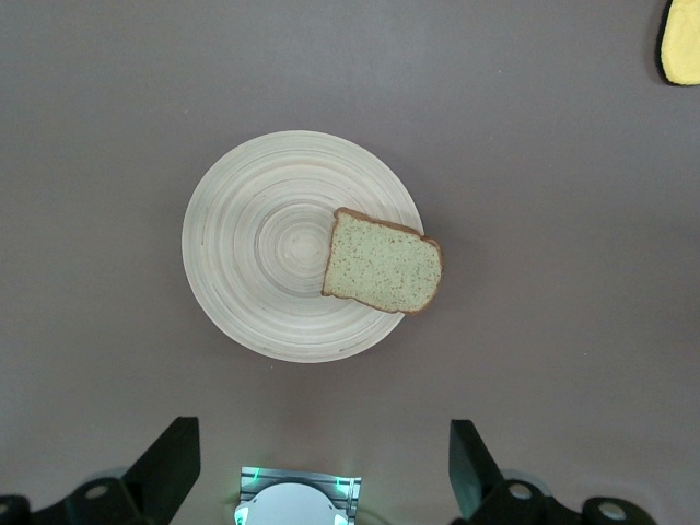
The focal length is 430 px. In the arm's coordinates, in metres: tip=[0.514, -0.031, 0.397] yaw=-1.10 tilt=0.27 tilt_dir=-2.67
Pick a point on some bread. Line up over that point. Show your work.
Bread: pixel (383, 265)
Going straight down, the gripper lands at: (344, 208)
Offset right in the image ≈ 0.046 m
Offset up in the image ≈ -0.066 m
Image right, in the arm's axes = (cos(yaw), sin(yaw)) = (cos(-1.10), sin(-1.10)) = (0.454, -0.891)
Image up, in the arm's axes = (-sin(yaw), cos(yaw)) = (0.891, 0.454)
Move = offset right · image right + offset up · image up = 0.046 · (0.454, -0.891) + (-0.066) · (0.891, 0.454) = (-0.038, -0.071) m
Goal = tip + move = (0.514, -0.031) + (-0.038, -0.071) = (0.476, -0.102) m
Length of the move = √((-0.038)² + (-0.071)²) = 0.081 m
Lined up already (within 0.02 m)? 0.081 ≥ 0.02, so no
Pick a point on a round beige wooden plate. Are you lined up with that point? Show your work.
Round beige wooden plate: pixel (258, 218)
Going straight down, the gripper lands at: (344, 208)
Offset right in the image ≈ -0.109 m
Offset up in the image ≈ -0.014 m
Image right, in the arm's axes = (cos(yaw), sin(yaw)) = (cos(-1.10), sin(-1.10)) = (0.454, -0.891)
Image up, in the arm's axes = (-sin(yaw), cos(yaw)) = (0.891, 0.454)
Move = offset right · image right + offset up · image up = -0.109 · (0.454, -0.891) + (-0.014) · (0.891, 0.454) = (-0.062, 0.091) m
Goal = tip + move = (0.514, -0.031) + (-0.062, 0.091) = (0.452, 0.060) m
Length of the move = √((-0.062)² + 0.091²) = 0.110 m
Lined up (within 0.02 m)? 0.110 ≥ 0.02, so no
